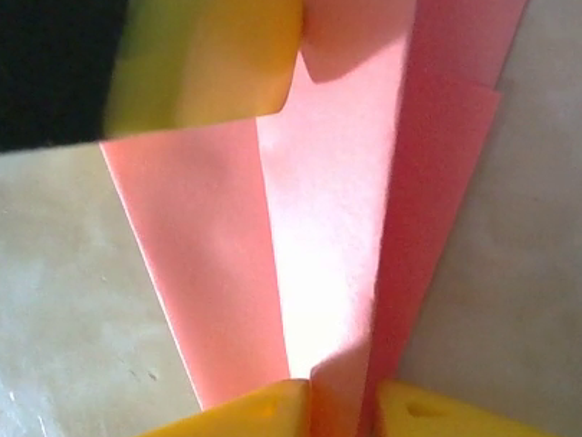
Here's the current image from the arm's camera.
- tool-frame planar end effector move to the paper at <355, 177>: 0.2 cm right / 3.5 cm up
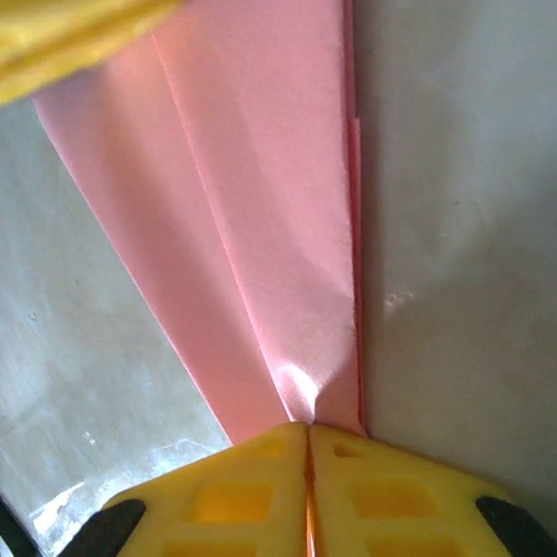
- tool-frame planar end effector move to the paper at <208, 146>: 1.9 cm left / 5.4 cm up
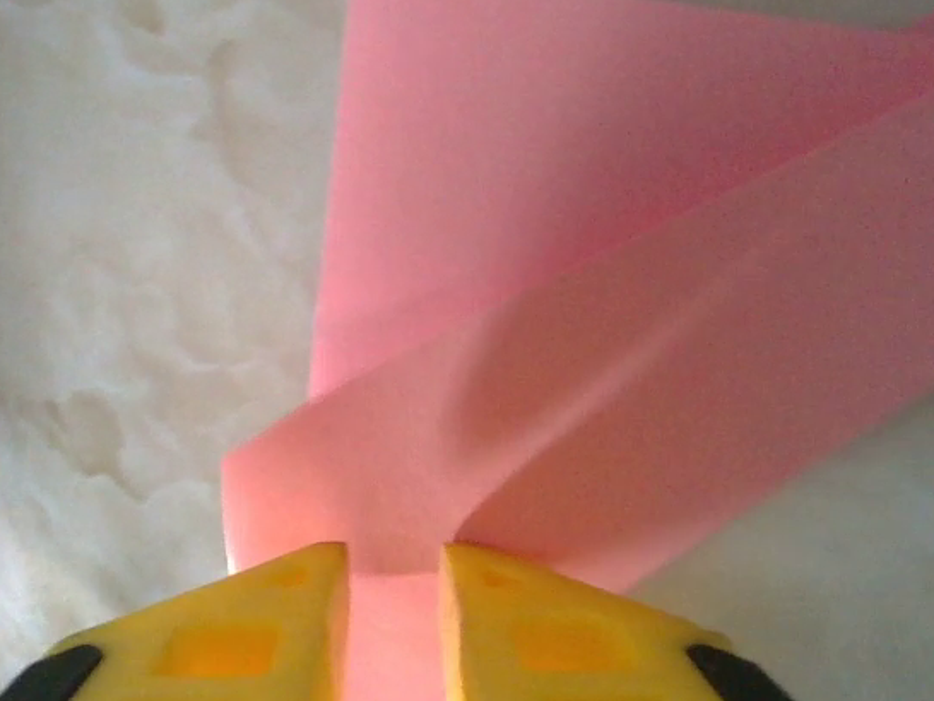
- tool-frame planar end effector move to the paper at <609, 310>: 2.4 cm right / 4.1 cm up
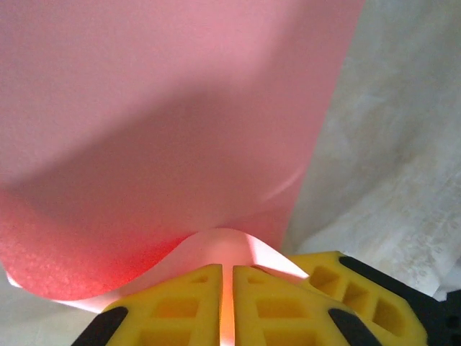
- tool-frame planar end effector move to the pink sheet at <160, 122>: 1.7 cm left / 5.3 cm up
